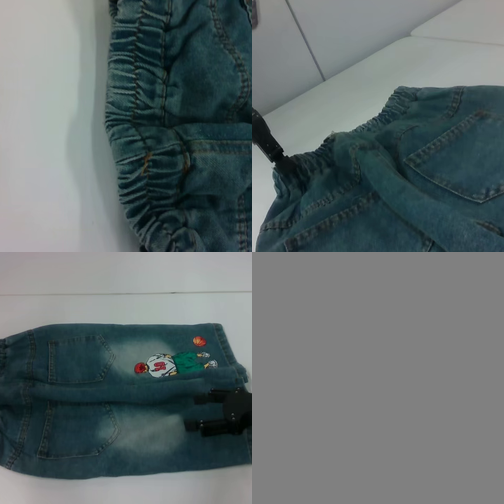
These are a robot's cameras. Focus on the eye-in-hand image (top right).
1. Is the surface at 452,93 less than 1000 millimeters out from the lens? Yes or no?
yes
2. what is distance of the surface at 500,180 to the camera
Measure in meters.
0.387 meters
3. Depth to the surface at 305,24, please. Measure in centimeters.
79.9 centimeters
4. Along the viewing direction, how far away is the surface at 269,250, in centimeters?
40.8 centimeters
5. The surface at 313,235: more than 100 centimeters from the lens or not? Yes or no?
no
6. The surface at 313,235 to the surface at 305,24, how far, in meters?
0.494 meters
